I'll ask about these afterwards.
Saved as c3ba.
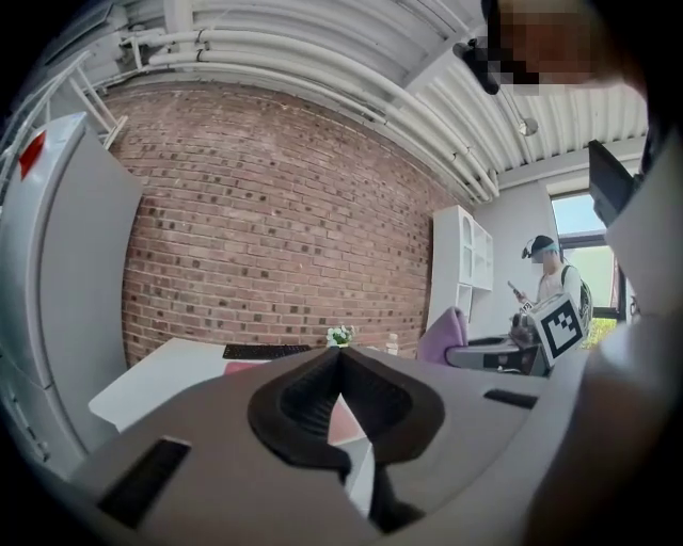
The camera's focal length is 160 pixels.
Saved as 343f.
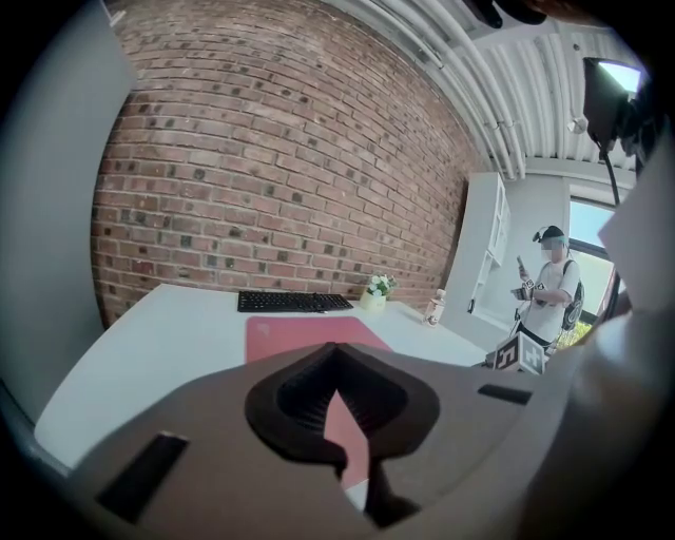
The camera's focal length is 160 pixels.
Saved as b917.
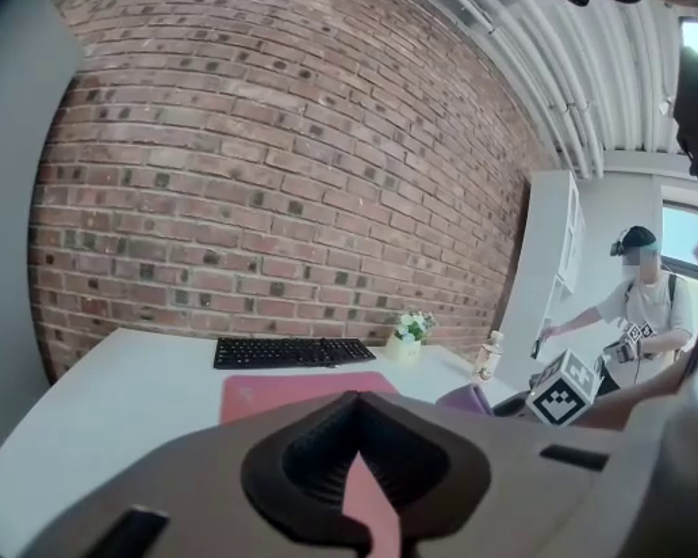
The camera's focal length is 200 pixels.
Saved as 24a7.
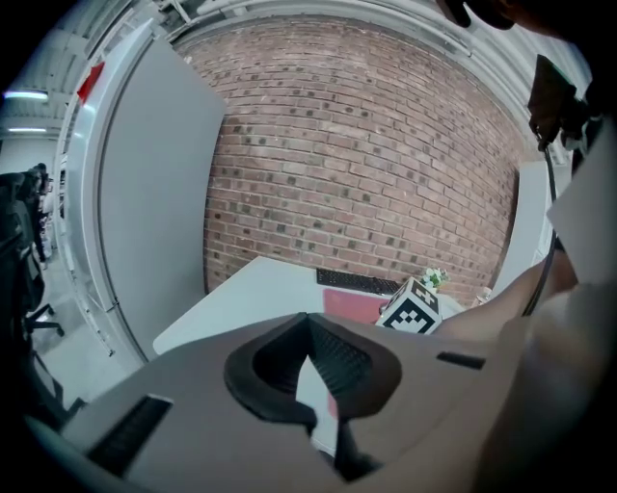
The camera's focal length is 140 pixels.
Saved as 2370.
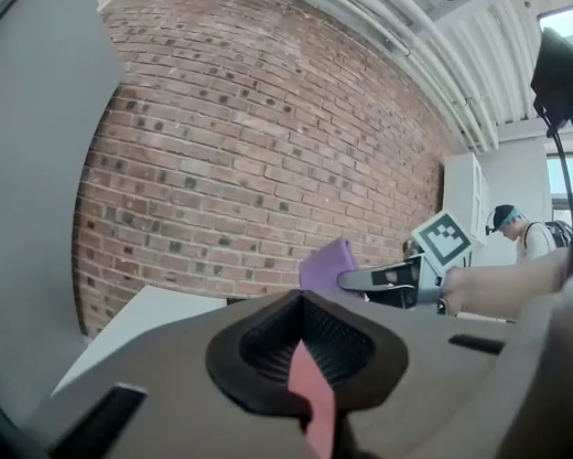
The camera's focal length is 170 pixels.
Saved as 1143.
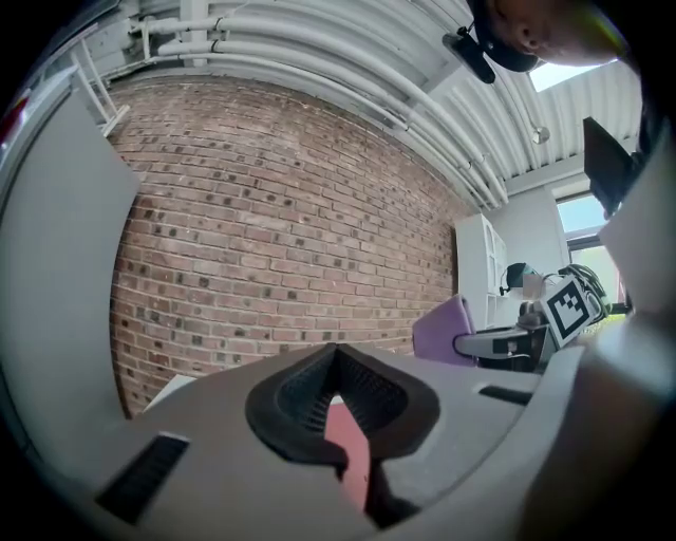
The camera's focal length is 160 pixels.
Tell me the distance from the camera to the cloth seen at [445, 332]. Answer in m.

Approximately 0.205m

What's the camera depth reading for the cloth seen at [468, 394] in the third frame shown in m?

Approximately 0.288m

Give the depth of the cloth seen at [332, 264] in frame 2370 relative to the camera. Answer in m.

Approximately 0.268m

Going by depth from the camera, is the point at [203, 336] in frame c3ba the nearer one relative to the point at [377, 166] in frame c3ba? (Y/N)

Y

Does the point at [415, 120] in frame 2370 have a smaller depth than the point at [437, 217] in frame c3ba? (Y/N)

Y

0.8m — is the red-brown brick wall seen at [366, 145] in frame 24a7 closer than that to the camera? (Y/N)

Y

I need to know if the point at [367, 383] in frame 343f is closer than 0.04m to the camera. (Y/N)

N

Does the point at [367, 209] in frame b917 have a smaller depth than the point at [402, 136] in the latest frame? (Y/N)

Y

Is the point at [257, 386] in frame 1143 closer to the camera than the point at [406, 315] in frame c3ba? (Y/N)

Y

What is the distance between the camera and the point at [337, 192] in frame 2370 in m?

Approximately 0.741m

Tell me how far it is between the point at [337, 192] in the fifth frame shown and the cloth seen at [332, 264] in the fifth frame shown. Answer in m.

Approximately 0.551m

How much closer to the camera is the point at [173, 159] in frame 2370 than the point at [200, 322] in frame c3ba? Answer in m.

0.151m

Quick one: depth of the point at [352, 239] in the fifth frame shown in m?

Approximately 0.805m

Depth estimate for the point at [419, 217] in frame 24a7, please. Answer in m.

Approximately 0.641m

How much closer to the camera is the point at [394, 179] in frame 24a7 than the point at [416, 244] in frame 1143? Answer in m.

0.446m

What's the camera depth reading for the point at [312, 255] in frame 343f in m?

Approximately 0.669m

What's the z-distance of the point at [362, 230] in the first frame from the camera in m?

Approximately 1.084m

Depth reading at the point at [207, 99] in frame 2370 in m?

Approximately 0.499m

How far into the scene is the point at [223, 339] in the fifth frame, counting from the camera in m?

Approximately 0.060m

